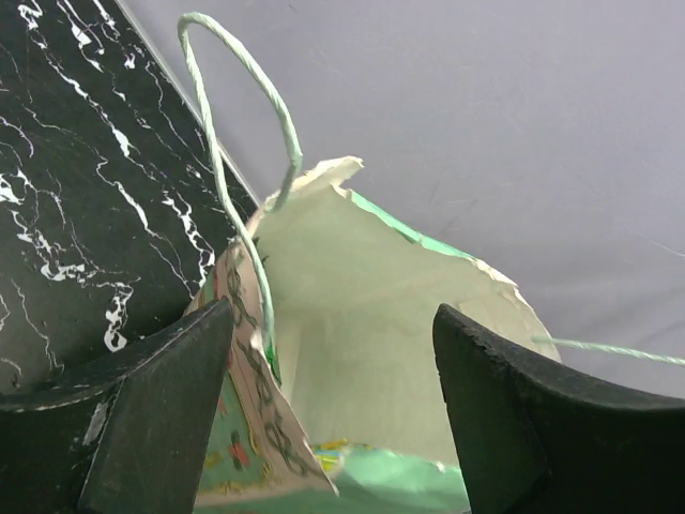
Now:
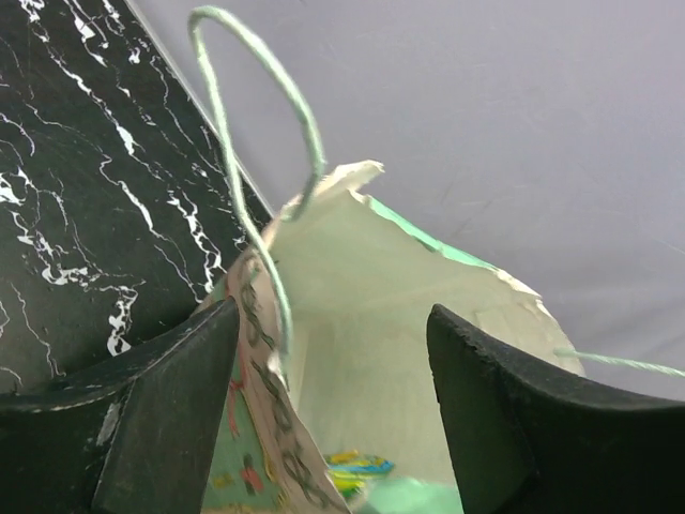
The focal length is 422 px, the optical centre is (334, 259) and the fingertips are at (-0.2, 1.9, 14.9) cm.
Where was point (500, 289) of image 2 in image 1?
[480, 279]
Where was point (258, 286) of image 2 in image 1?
[242, 271]
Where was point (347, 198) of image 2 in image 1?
[330, 193]
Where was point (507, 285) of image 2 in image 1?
[487, 275]
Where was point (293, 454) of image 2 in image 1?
[274, 424]
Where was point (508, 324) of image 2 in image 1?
[488, 313]
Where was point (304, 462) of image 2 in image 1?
[284, 431]
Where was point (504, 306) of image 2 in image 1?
[484, 296]
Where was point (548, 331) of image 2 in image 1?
[526, 319]
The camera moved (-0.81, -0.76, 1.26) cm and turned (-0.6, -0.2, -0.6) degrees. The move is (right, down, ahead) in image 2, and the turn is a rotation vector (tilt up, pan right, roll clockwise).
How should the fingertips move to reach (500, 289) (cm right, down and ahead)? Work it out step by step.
In image 1: (480, 279)
Lens distortion: small
Without the rotation = (480, 279) rotated by (0.6, 0.2, 0.6) degrees = (481, 276)
Disparity in x = 481 - 500 = -19 px
Pixels from centre = 481 - 334 = 147 px
Depth = (focal length · move right - pixels from centre · move ahead) / disparity = (422 · (-0.81) - 147 · 1.26) / (-19) = (-341.82 - 185.22) / (-19) = -527.04 / (-19) = 27.7 cm
Right of the camera = (x - centre x) · depth / focal length = (500 - 334) · 27.7 / 422 = 10.9 cm
Down from the camera = (y - centre y) · depth / focal length = (289 - 259) · 27.7 / 422 = 2.0 cm
From the fingertips = (right, down, depth) - fingertips = (10.9, 2.0, 27.7) - (-0.2, 1.9, 14.9) = (11.1, 0.1, 12.8) cm
Is that point where the fingertips would close? no
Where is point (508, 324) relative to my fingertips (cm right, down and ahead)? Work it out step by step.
In image 1: (488, 313)
Lens distortion: small
Without the rotation = (488, 313) rotated by (0.6, 0.2, 0.6) degrees = (489, 310)
Disparity in x = 489 - 508 = -19 px
Pixels from centre = 489 - 334 = 155 px
Depth = (focal length · move right - pixels from centre · move ahead) / disparity = (422 · (-0.81) - 155 · 1.26) / (-19) = (-341.82 - 195.3) / (-19) = -537.12 / (-19) = 28.3 cm
Right of the camera = (x - centre x) · depth / focal length = (508 - 334) · 28.3 / 422 = 11.7 cm
Down from the camera = (y - centre y) · depth / focal length = (324 - 259) · 28.3 / 422 = 4.4 cm
From the fingertips = (right, down, depth) - fingertips = (11.7, 4.4, 28.3) - (-0.2, 1.9, 14.9) = (11.9, 2.5, 13.4) cm
Is that point where the fingertips would close? no
